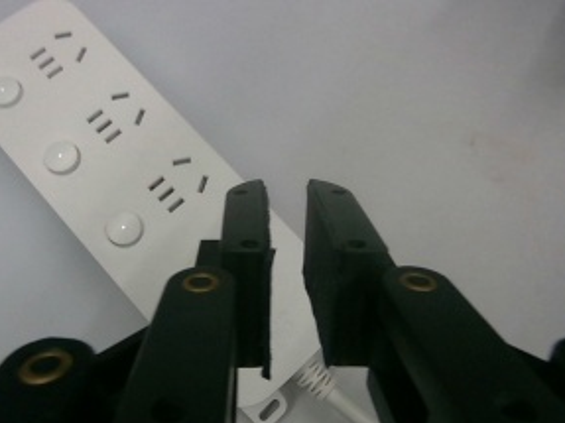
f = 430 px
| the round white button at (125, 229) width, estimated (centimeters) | 1.4 |
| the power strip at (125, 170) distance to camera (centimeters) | 18.1 |
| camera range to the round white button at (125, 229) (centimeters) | 17.3 |
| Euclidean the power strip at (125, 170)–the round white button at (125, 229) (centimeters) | 2.7 |
